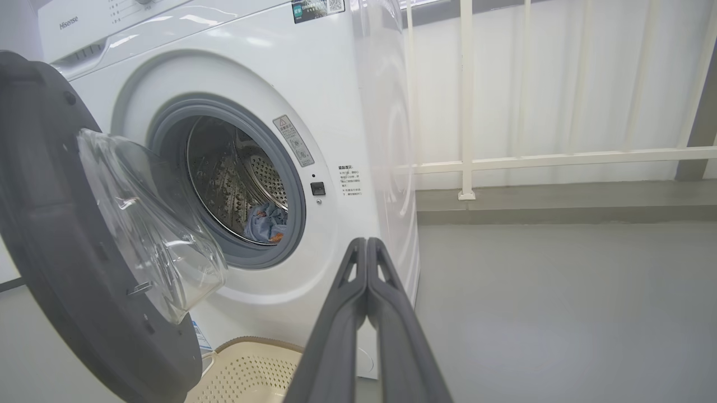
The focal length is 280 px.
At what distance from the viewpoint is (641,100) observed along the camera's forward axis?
884 mm

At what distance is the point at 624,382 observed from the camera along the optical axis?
1.508 ft

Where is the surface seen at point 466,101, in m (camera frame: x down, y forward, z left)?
(-0.370, 1.023, -0.413)

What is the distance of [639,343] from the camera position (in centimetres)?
51.7

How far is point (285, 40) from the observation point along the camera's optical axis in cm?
34.6

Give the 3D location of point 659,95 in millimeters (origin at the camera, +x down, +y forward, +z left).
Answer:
(-348, 861, -1014)

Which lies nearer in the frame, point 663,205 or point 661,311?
point 661,311

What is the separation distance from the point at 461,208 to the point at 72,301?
105.2cm

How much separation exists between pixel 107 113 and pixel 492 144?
3.788 ft

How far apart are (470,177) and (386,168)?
76.4cm

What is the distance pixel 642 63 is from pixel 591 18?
0.223m

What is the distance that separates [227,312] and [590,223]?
1151mm

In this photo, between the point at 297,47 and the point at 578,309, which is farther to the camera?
the point at 578,309

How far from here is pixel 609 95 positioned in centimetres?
90.8

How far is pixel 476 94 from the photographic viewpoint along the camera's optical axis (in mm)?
1026

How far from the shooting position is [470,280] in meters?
0.798

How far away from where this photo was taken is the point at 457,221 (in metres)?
1.053

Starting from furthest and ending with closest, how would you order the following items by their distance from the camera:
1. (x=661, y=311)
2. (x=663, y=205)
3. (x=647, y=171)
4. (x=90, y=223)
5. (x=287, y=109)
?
(x=647, y=171) → (x=663, y=205) → (x=661, y=311) → (x=287, y=109) → (x=90, y=223)

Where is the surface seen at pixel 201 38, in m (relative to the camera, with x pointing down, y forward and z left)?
(-0.227, 0.379, 0.219)

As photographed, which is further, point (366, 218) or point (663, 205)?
point (663, 205)

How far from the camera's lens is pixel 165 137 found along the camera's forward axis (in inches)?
18.40

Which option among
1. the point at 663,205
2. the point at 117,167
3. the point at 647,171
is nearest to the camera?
the point at 117,167

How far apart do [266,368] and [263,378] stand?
3.2 cm
